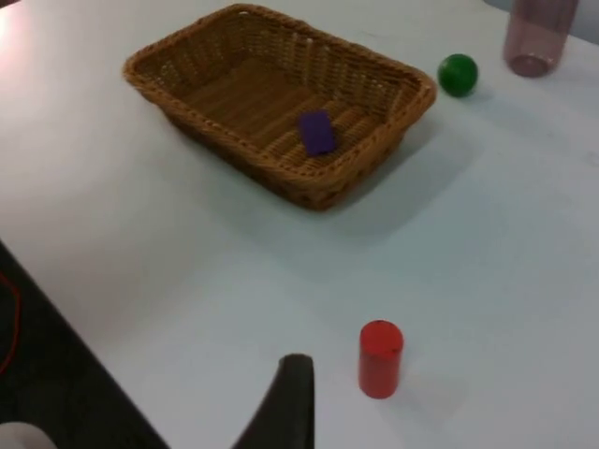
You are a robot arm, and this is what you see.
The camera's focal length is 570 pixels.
the block how wide
In inches, please. Just the number. Answer: 1.3
Distance of the basket from the lens (inches)? Just the number. Answer: 20.2
Guess the length of the block. In inches, please. Just the number. Answer: 1.9
